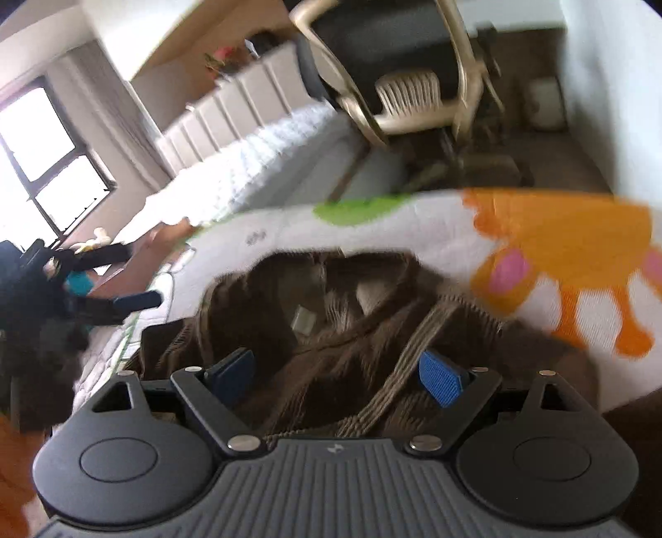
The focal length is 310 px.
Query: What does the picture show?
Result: A gripper with blue pads is over a brown ribbed garment on a cartoon-print sheet, with another gripper at the left, and a bed, window and chair behind.
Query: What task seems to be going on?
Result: Handling or folding a garment, it seems.
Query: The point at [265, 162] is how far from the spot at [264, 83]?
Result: The real-world distance between the spot at [264, 83] and the point at [265, 162] is approximately 71.4 cm.
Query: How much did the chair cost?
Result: Can't tell from the photo.
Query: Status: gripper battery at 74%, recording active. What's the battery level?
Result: 74%
